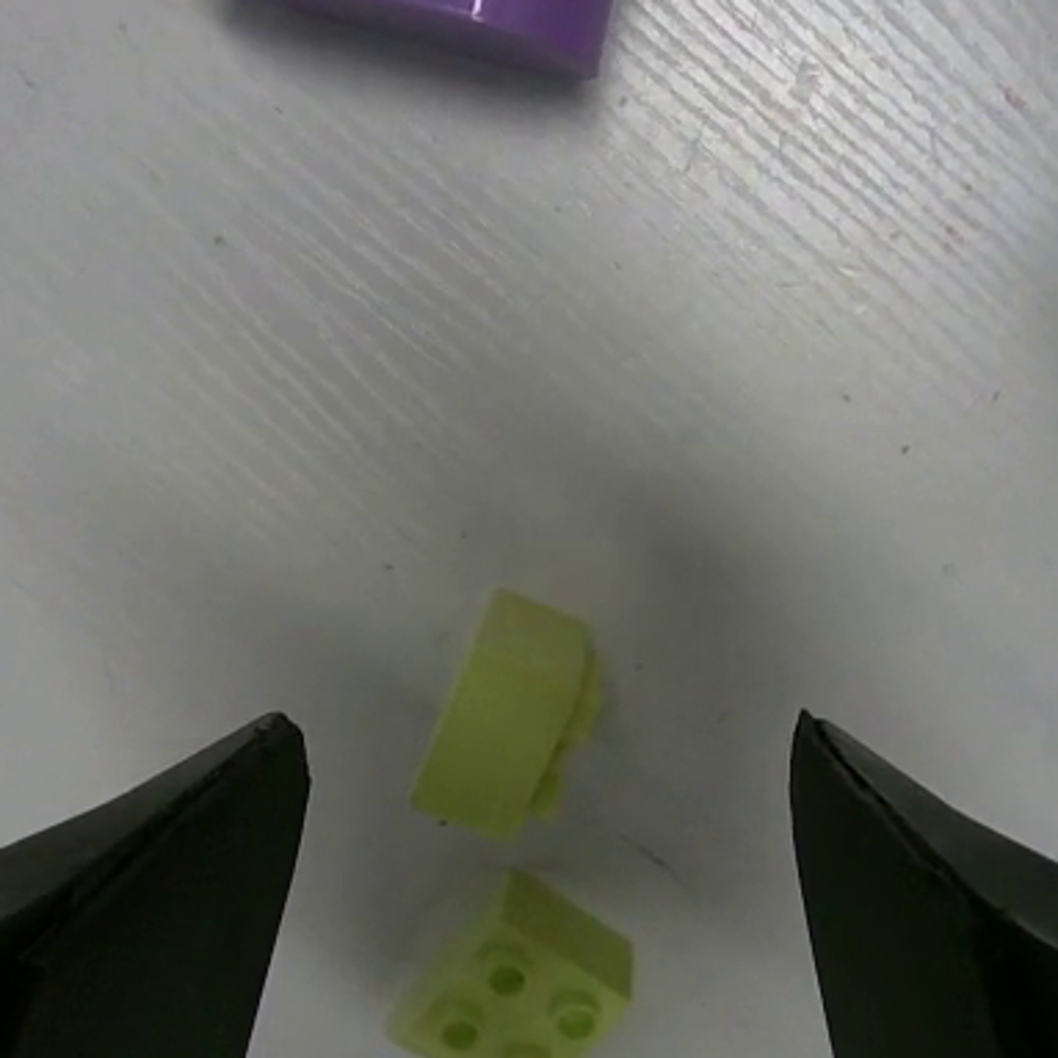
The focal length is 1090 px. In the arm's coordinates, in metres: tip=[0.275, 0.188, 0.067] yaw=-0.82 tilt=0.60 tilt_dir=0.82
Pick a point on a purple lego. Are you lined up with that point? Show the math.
Purple lego: pixel (526, 4)
Where the gripper would land if lowered vertically: (561, 672)
Offset right in the image ≈ -0.004 m
Offset up in the image ≈ 0.095 m
Image right, in the arm's axes = (cos(yaw), sin(yaw)) = (cos(-0.82), sin(-0.82)) = (0.682, -0.731)
Image up, in the arm's axes = (-sin(yaw), cos(yaw)) = (0.731, 0.682)
Move = offset right × image right + offset up × image up = -0.004 × (0.682, -0.731) + 0.095 × (0.731, 0.682) = (0.067, 0.068) m
Goal = tip + move = (0.275, 0.188) + (0.067, 0.068) = (0.342, 0.256) m
Distance to move = √(0.067² + 0.068²) = 0.095 m
Lined up (within 0.02 m)? 0.095 ≥ 0.02, so no
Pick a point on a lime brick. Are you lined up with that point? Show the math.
Lime brick: pixel (531, 984)
Where the gripper would land if lowered vertically: (561, 672)
Offset right in the image ≈ -0.007 m
Offset up in the image ≈ -0.067 m
Image right, in the arm's axes = (cos(yaw), sin(yaw)) = (cos(-0.82), sin(-0.82)) = (0.682, -0.731)
Image up, in the arm's axes = (-sin(yaw), cos(yaw)) = (0.731, 0.682)
Move = offset right × image right + offset up × image up = -0.007 × (0.682, -0.731) + (-0.067) × (0.731, 0.682) = (-0.054, -0.041) m
Goal = tip + move = (0.275, 0.188) + (-0.054, -0.041) = (0.221, 0.147) m
Distance to move = √((-0.054)² + (-0.041)²) = 0.068 m
Lined up (within 0.02 m)? 0.068 ≥ 0.02, so no
